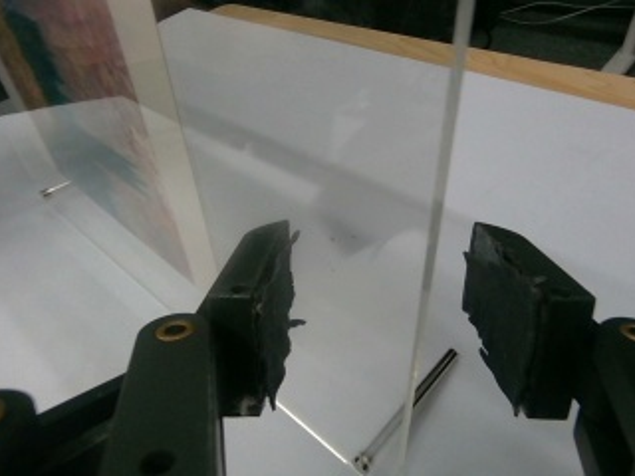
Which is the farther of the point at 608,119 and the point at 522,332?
the point at 608,119

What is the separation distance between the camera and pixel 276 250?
0.09m

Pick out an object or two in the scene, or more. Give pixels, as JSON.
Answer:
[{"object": "small metal pin", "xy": [413, 407]}]

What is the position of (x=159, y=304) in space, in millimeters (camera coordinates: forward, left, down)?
(259, 93, 39)

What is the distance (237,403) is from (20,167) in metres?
0.41

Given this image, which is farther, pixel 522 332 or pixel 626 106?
pixel 626 106

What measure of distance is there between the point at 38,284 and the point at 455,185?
0.28 meters

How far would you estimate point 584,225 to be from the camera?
243 mm

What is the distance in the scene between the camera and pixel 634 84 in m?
0.35

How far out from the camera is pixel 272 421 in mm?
200

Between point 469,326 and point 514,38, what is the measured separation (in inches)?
70.78

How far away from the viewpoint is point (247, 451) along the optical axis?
193mm

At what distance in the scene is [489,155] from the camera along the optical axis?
0.30 meters

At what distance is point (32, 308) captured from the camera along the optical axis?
276mm

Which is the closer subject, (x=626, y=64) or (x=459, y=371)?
(x=459, y=371)

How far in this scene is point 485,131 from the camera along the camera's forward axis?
12.41 inches

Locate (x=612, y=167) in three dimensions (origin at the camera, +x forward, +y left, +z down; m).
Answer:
(0.268, -0.190, -0.046)

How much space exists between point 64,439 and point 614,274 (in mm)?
248
